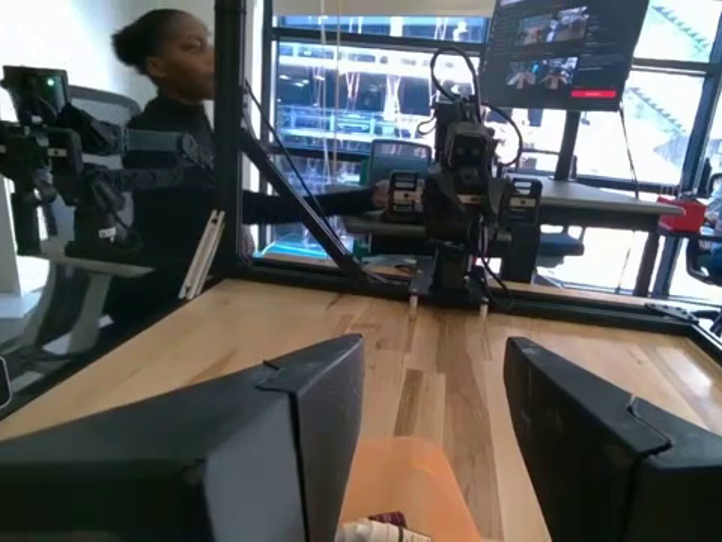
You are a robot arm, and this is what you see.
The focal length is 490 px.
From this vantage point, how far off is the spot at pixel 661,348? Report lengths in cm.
64.7 cm
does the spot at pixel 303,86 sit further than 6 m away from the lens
no
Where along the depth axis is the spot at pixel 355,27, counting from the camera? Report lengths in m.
3.370 m
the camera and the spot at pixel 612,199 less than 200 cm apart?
yes
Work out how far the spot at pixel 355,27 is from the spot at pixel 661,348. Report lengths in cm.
328.9 cm
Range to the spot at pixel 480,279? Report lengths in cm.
73.9 cm
